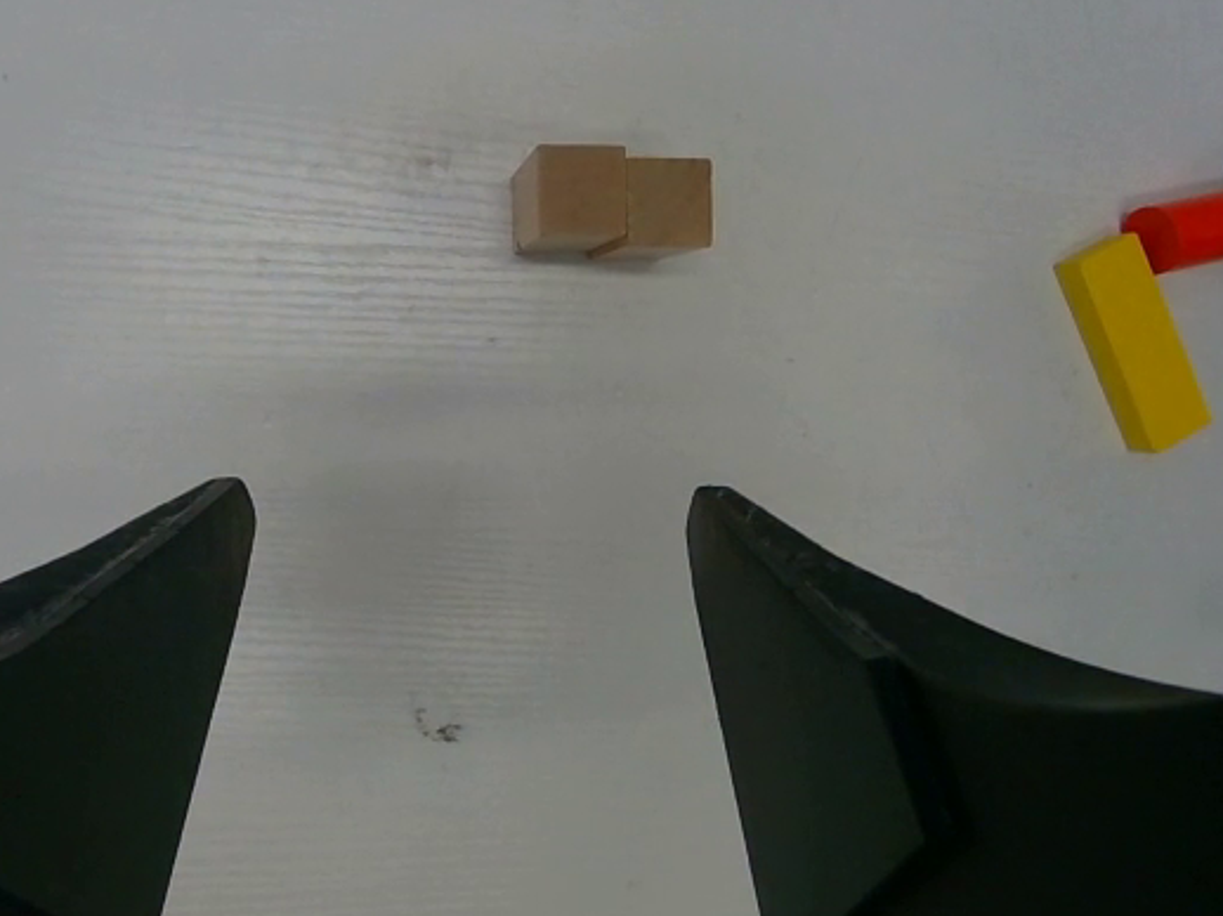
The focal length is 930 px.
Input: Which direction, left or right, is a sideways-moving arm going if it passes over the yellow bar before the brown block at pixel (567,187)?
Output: Left
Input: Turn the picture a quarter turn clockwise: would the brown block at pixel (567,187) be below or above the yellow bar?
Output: Above
